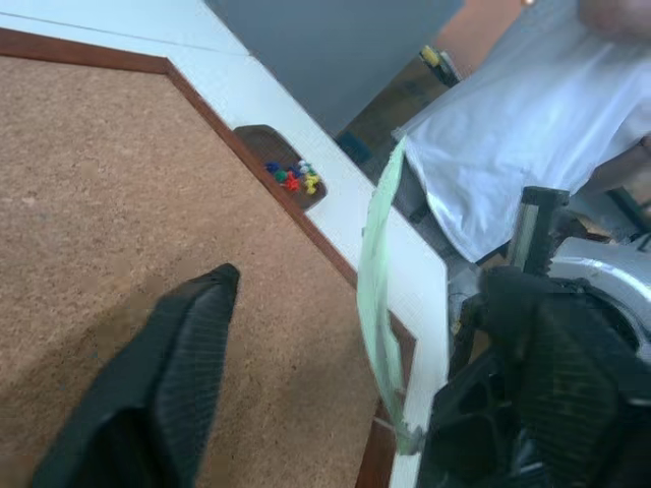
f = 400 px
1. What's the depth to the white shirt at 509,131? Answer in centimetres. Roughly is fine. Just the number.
75
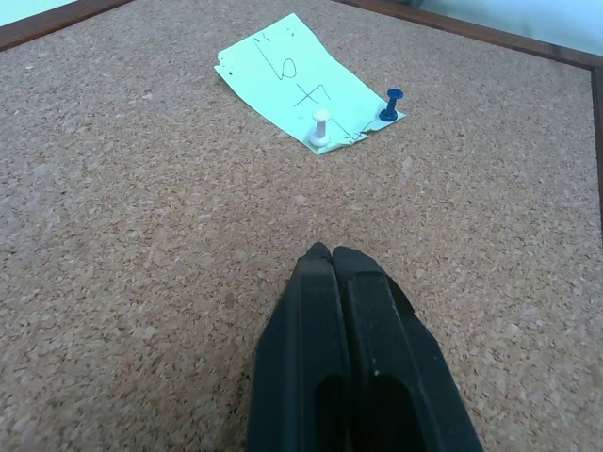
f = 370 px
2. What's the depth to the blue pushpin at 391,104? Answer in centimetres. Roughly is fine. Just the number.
15
